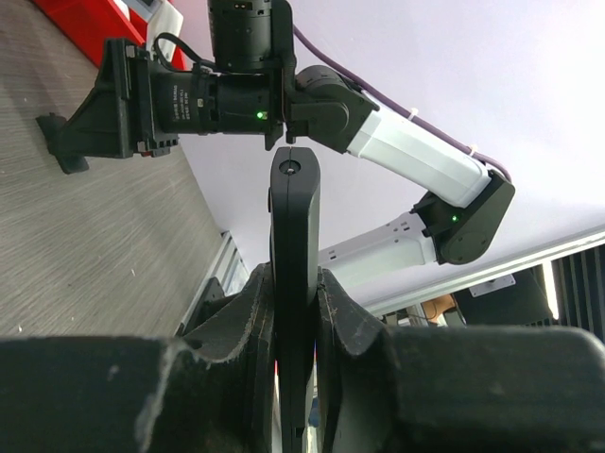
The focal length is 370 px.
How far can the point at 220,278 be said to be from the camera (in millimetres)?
674

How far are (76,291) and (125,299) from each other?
0.068 metres

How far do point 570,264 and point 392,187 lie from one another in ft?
10.486

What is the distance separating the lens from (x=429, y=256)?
0.480 metres

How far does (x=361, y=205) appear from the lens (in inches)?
32.46

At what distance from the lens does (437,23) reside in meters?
0.706

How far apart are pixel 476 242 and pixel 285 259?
427 millimetres

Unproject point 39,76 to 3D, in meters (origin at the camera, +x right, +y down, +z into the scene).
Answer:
(-0.262, -0.151, 0.364)

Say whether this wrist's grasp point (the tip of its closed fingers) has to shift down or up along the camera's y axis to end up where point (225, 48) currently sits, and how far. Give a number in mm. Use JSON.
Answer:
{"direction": "up", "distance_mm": 168}

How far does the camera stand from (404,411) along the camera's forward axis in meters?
0.034

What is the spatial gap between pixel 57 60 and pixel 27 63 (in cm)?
5.5

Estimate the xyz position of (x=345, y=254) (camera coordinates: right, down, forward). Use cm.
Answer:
(5.6, 3.5, 49.6)

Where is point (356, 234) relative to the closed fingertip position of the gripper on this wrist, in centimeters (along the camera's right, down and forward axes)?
(12.5, -0.4, 70.0)

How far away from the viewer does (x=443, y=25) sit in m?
0.707

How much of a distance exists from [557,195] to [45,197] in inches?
37.21

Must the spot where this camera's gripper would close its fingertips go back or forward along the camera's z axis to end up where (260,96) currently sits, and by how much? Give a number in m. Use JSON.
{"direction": "forward", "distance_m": 0.184}

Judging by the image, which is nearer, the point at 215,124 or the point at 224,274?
the point at 215,124

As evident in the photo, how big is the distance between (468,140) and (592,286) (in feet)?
9.824

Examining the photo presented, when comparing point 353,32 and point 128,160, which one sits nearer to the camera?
point 128,160

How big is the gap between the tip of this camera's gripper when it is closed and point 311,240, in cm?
5.7

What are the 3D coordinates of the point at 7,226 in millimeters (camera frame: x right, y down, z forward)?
(-218, -1, 270)

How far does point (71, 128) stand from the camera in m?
0.335

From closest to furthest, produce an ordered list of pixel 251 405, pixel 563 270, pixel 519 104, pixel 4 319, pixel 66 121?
1. pixel 251 405
2. pixel 4 319
3. pixel 66 121
4. pixel 519 104
5. pixel 563 270

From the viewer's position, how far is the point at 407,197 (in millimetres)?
820

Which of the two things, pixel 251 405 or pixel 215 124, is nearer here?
pixel 251 405

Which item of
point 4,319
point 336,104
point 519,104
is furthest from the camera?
point 519,104

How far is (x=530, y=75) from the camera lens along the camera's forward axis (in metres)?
0.740
